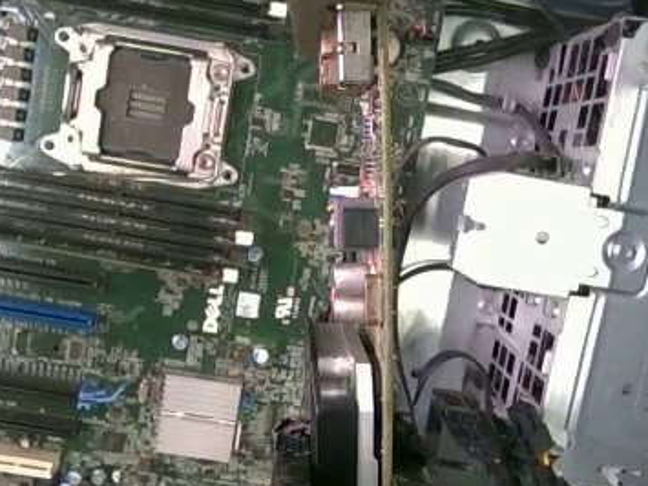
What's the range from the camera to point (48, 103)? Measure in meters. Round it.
0.37 m.
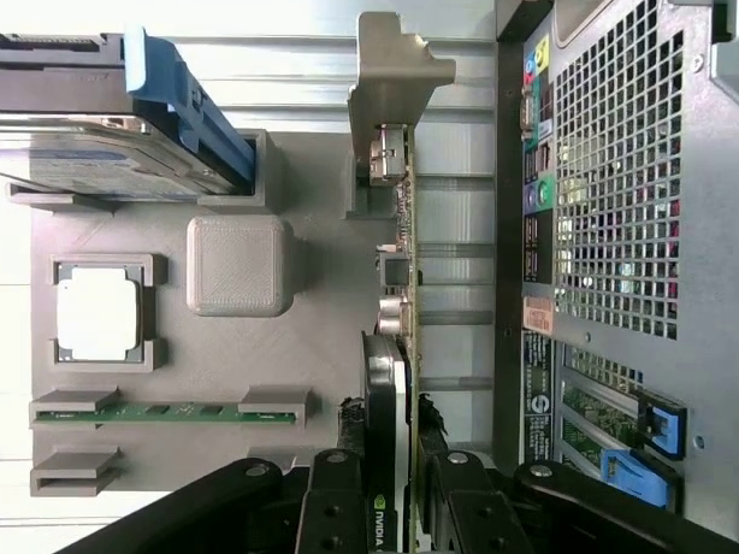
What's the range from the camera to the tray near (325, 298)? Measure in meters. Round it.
0.27 m.
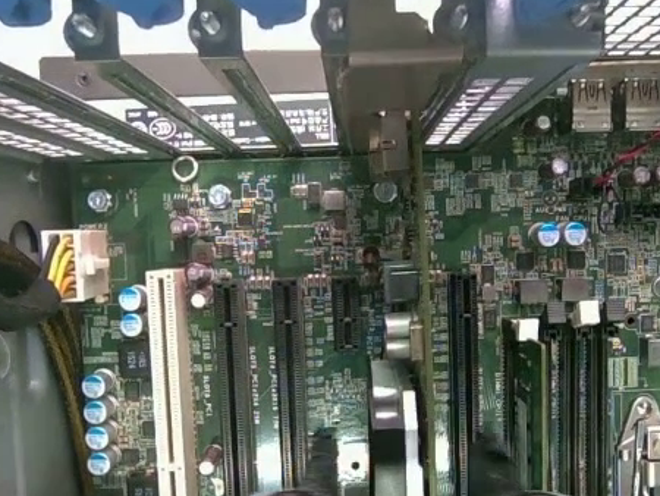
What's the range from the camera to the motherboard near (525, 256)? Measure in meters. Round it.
0.20 m.
